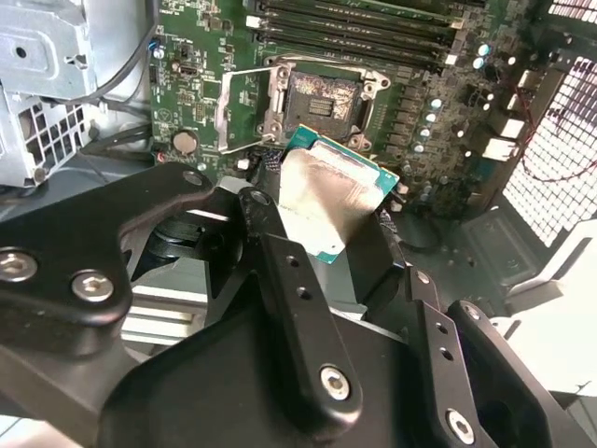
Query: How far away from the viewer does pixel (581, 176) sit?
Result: 23.5 cm
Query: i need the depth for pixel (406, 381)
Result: 7.9 cm
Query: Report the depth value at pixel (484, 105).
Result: 29.8 cm
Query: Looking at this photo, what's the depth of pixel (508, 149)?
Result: 30.0 cm
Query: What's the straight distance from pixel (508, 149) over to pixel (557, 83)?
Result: 5.6 cm
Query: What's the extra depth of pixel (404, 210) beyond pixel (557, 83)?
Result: 10.6 cm
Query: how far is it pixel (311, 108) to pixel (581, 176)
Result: 19.8 cm
